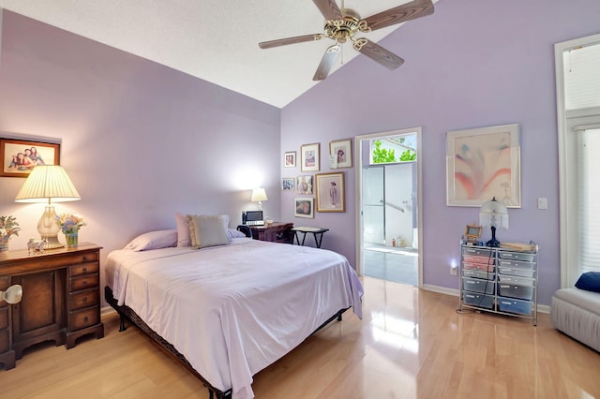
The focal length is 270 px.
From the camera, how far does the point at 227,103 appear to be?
4340mm

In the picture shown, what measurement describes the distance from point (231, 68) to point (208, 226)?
7.50 feet

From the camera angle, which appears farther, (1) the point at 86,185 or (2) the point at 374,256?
(2) the point at 374,256

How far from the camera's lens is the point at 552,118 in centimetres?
296

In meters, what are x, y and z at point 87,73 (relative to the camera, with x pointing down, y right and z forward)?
(-1.34, -2.26, 2.93)

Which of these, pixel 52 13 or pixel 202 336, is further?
pixel 52 13

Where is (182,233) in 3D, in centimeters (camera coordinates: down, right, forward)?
(40, -138, 321)

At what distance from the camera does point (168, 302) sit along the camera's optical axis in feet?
6.20

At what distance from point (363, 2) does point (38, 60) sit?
3.52m

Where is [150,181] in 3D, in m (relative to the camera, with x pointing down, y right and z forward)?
(-0.23, -1.87, 3.43)

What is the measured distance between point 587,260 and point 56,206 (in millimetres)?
5410

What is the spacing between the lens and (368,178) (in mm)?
7051

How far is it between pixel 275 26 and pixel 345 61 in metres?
1.51

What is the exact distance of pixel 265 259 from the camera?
2516mm

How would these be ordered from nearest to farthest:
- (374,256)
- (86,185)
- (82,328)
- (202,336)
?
(202,336)
(82,328)
(86,185)
(374,256)

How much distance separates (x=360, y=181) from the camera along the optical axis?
4.39 meters

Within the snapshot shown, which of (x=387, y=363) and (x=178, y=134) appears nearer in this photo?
(x=387, y=363)

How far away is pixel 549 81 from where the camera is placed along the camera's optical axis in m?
2.97

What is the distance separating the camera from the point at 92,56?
116 inches

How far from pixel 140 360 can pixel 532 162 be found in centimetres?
434

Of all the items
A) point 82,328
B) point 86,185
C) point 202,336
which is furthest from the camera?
point 86,185

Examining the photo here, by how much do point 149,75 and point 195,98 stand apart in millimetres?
643

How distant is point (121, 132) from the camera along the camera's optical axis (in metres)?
3.17
